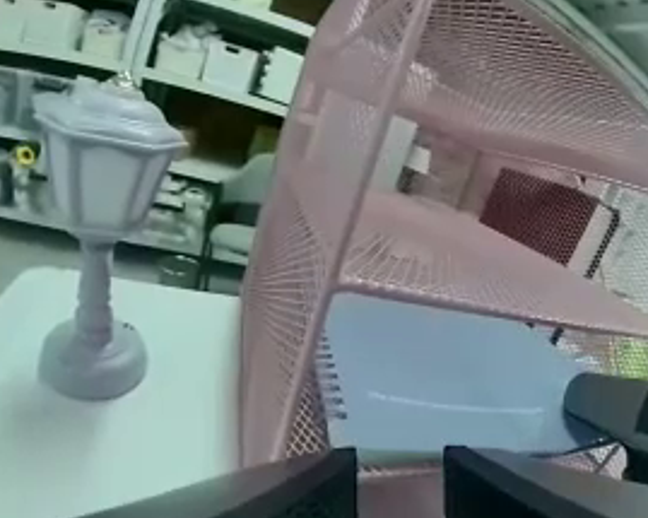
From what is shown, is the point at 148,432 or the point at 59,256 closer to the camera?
the point at 148,432

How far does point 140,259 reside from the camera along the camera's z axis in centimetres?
208.1

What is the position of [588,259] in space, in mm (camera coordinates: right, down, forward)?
(252, -2, 290)

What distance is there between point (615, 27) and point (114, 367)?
3.65 m

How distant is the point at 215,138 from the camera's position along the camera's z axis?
2359mm

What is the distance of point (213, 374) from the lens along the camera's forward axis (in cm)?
28.9

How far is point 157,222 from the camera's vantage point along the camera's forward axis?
1.87 metres

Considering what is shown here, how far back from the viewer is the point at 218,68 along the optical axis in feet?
5.76

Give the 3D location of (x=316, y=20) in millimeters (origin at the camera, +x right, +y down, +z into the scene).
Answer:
(-98, -1598, 2229)

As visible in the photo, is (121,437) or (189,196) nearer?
(121,437)

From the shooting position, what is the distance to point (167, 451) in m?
0.21

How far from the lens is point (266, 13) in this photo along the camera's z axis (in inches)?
65.60

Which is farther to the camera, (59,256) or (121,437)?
(59,256)

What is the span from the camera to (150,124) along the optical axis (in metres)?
0.20

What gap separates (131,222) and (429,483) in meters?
0.26

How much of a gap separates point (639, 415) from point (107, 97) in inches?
12.20

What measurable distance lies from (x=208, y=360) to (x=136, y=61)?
1.88m

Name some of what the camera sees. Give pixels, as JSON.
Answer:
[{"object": "notebook", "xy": [439, 386]}]
